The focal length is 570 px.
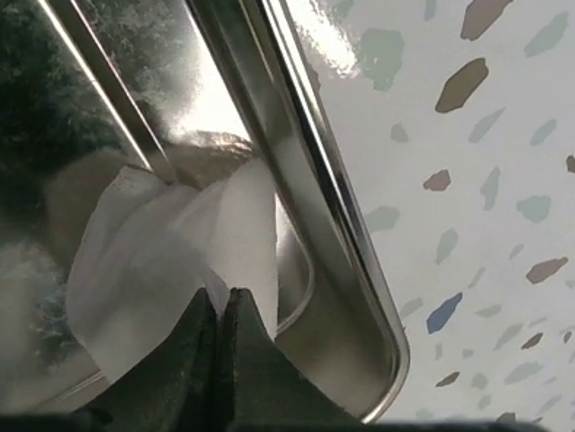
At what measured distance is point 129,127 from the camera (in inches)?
5.47

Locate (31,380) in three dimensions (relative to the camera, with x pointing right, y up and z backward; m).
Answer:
(-0.077, -0.050, -0.169)

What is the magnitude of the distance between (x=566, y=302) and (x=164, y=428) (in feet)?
0.85

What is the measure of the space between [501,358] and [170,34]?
22.7 centimetres

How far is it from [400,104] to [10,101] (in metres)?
0.11

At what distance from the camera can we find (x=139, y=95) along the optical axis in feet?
0.45

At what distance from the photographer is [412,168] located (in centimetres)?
18.7

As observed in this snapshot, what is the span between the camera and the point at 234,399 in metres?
0.08

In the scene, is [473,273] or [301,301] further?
[473,273]

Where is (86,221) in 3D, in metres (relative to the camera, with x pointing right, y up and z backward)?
(-0.053, -0.001, -0.147)

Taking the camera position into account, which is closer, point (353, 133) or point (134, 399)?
point (134, 399)

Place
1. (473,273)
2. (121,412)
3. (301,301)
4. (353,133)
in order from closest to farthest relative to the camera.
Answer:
(121,412)
(353,133)
(301,301)
(473,273)

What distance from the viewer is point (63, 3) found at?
0.12 m

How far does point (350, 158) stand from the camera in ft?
0.57

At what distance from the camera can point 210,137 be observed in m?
0.15

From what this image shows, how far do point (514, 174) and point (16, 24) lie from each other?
170 mm

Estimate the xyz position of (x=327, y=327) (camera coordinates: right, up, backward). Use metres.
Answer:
(0.013, -0.037, -0.191)

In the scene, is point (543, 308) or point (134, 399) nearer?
point (134, 399)

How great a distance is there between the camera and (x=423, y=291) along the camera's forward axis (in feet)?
0.74

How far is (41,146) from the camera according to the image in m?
0.13

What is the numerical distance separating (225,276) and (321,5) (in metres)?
0.07

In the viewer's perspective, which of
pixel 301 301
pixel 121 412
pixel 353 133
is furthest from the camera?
pixel 301 301
